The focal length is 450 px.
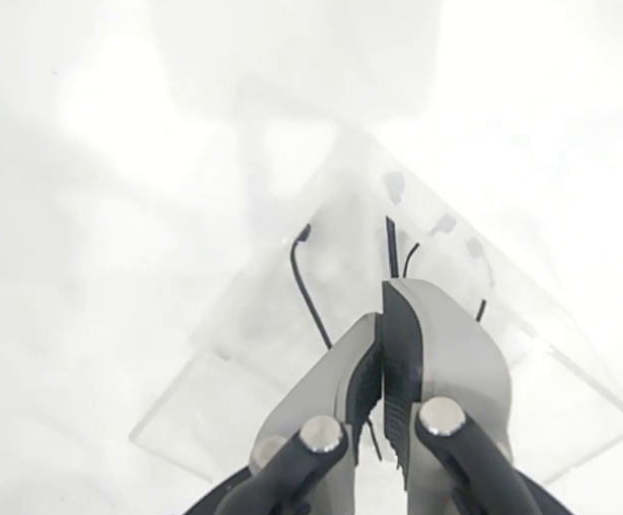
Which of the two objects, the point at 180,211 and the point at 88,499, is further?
the point at 88,499

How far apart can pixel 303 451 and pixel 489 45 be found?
3.94 inches

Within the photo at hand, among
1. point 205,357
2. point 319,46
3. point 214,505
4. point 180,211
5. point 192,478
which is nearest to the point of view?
point 214,505

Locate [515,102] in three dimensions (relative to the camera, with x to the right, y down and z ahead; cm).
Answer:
(5.2, -3.8, 11.1)

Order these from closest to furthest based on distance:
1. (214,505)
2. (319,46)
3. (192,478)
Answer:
(214,505) → (319,46) → (192,478)

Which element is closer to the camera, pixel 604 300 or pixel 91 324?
pixel 604 300

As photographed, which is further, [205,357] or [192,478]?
[192,478]

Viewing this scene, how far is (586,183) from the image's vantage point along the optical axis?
0.374ft

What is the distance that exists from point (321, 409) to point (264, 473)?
0.02m

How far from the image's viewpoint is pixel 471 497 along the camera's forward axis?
0.07 m

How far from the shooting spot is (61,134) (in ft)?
0.45

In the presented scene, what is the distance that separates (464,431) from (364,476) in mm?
114

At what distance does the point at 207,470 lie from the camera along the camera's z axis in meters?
0.18

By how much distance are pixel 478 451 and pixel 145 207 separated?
0.11 m

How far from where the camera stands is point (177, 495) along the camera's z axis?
7.66 inches

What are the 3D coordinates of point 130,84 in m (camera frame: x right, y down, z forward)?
(-0.044, -0.042, 0.128)

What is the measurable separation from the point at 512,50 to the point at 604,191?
0.04 metres

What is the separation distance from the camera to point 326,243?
0.444ft

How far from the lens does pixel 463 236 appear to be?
0.13 meters

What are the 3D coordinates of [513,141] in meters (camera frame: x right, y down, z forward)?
(0.054, -0.030, 0.114)

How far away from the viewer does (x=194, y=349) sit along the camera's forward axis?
0.524 ft

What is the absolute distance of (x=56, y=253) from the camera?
0.15 meters

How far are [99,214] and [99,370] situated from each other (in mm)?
61
